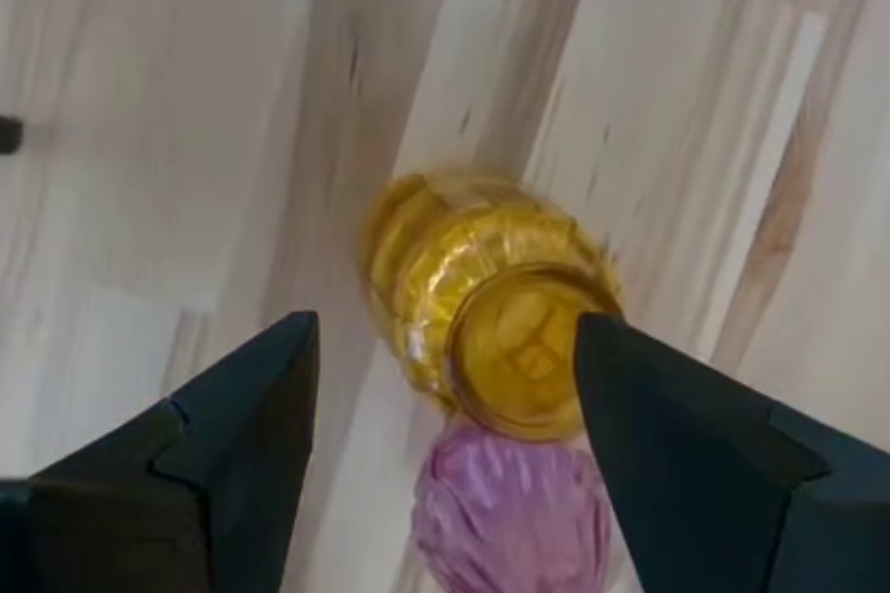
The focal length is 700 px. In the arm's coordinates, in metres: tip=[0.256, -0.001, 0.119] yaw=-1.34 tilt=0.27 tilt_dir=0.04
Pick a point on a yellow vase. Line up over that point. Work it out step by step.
Yellow vase: at (486, 271)
Spot straight below the gripper: (432, 298)
Error right in the picture ≈ 0.011 m
Error up in the picture ≈ 0.007 m
Picture right, in the arm's axes = (cos(yaw), sin(yaw)) = (cos(-1.34), sin(-1.34)) = (0.229, -0.973)
Picture up, in the arm's axes = (-sin(yaw), cos(yaw)) = (0.973, 0.229)
Move = error right × picture right + error up × picture up = 0.011 × (0.229, -0.973) + 0.007 × (0.973, 0.229) = (0.009, -0.009) m
New position = tip + move = (0.256, -0.001) + (0.009, -0.009) = (0.265, -0.010) m
Length of the move = √(0.009² + (-0.009)²) = 0.013 m
Lined up before moving (within 0.02 m)? 0.013 < 0.02, so yes
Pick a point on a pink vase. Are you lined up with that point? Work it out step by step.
Pink vase: at (510, 510)
Spot straight below the gripper: (432, 298)
Error right in the picture ≈ 0.026 m
Error up in the picture ≈ -0.067 m
Picture right, in the arm's axes = (cos(yaw), sin(yaw)) = (cos(-1.34), sin(-1.34)) = (0.229, -0.973)
Picture up, in the arm's axes = (-sin(yaw), cos(yaw)) = (0.973, 0.229)
Move = error right × picture right + error up × picture up = 0.026 × (0.229, -0.973) + (-0.067) × (0.973, 0.229) = (-0.059, -0.041) m
New position = tip + move = (0.256, -0.001) + (-0.059, -0.041) = (0.197, -0.042) m
Length of the move = √((-0.059)² + (-0.041)²) = 0.072 m
Lined up (within 0.02 m)? 0.072 ≥ 0.02, so no
